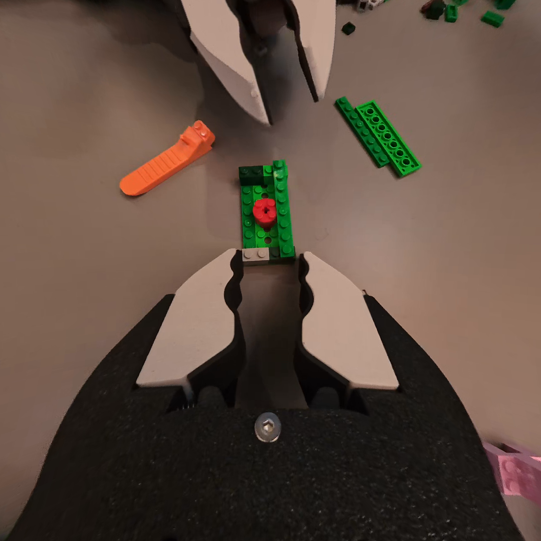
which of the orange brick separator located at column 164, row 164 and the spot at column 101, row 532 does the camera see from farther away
The orange brick separator located at column 164, row 164

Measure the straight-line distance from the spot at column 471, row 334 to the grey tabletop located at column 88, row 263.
24.4 cm

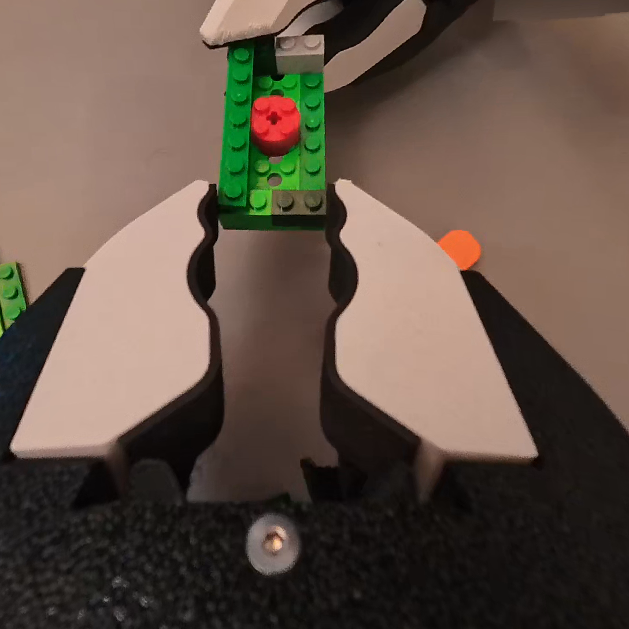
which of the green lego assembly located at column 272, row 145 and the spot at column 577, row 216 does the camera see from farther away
The spot at column 577, row 216

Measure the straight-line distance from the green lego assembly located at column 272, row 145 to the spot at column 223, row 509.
10.5 cm

